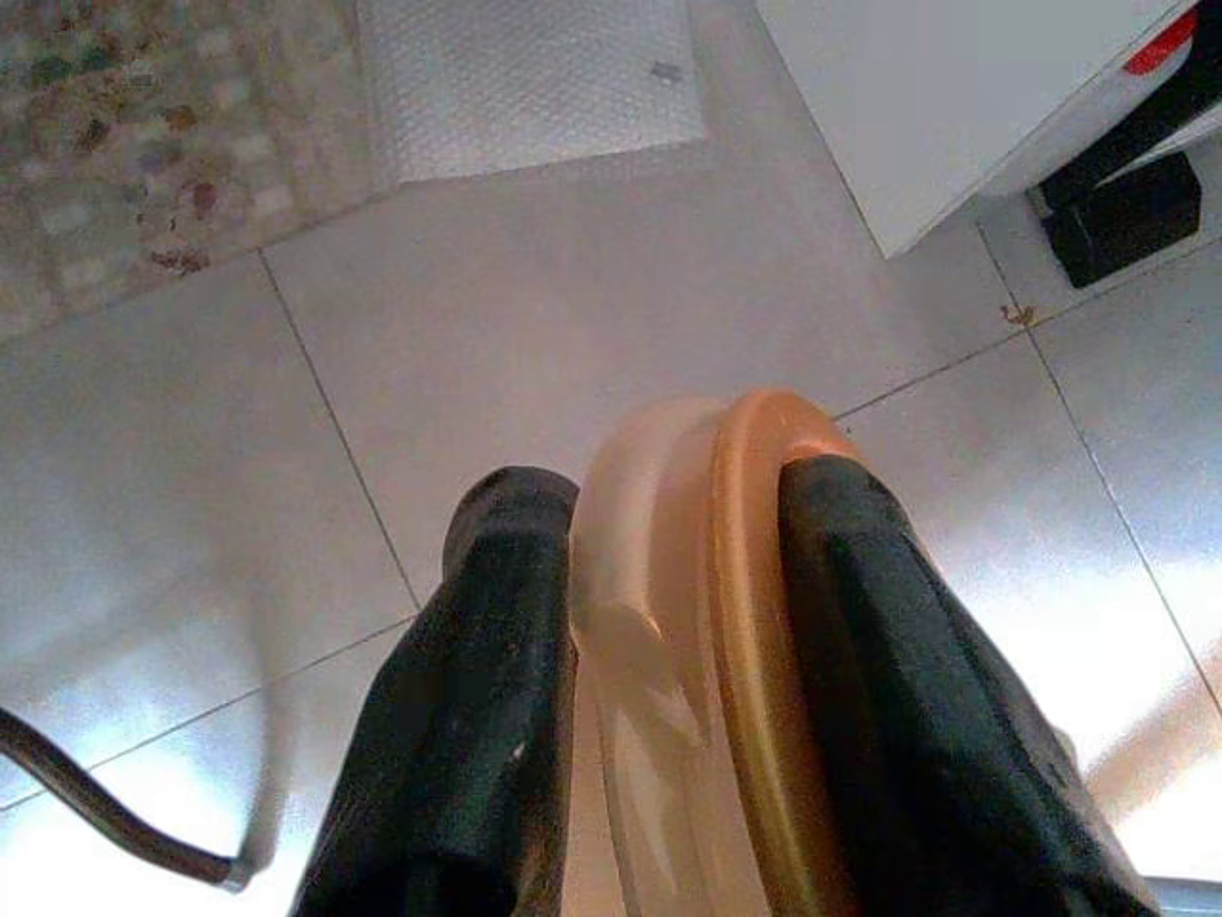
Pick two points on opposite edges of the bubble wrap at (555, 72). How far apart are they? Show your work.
True size ~ 29.0 cm
Endpoints: (368, 94), (691, 57)
Apparent size = sqrt((691 - 368)**2 + (94 - 57)**2) = 325 px
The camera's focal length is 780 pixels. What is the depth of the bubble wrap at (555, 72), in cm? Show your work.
Distance = focal length * true size / apparent size = 780 * 29.0 / 325 = 69.6 cm
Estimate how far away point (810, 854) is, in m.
0.059
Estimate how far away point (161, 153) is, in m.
0.683
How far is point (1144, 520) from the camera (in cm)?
71.1
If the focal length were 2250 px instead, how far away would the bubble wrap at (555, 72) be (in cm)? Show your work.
Distance = focal length * true size / apparent size = 2250 * 29.0 / 325 = 200.8 cm
